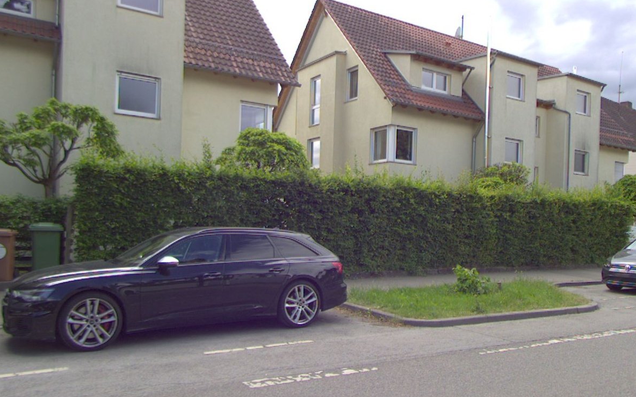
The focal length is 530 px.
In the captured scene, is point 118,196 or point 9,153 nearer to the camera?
point 118,196

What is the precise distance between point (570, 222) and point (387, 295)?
12.1 meters

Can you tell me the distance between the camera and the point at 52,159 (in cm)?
1430

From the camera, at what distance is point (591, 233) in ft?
63.2

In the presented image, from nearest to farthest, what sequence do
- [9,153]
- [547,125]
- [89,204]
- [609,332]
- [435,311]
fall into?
[609,332], [435,311], [89,204], [9,153], [547,125]

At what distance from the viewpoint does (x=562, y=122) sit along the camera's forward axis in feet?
82.1

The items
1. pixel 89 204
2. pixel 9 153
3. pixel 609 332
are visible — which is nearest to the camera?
pixel 609 332

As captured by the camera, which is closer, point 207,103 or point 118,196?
point 118,196

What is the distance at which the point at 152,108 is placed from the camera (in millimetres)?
15163

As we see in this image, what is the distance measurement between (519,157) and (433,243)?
33.8 ft

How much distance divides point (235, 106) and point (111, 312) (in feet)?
38.1

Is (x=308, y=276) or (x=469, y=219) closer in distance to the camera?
(x=308, y=276)

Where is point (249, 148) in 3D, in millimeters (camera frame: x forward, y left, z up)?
(13384, 1718, 1182)

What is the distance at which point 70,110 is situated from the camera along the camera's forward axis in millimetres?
11754

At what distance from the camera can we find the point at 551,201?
1792 centimetres

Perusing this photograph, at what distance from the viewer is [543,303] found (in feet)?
30.7

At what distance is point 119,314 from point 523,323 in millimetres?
5753

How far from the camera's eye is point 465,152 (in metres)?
23.0

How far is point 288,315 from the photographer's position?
7848 mm

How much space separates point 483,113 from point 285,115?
10426 mm

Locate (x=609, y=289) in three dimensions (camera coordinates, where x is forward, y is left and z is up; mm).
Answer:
(12341, -6948, -2097)

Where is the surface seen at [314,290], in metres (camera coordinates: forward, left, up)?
(8.10, 0.05, -1.37)

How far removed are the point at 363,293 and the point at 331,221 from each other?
3842 millimetres
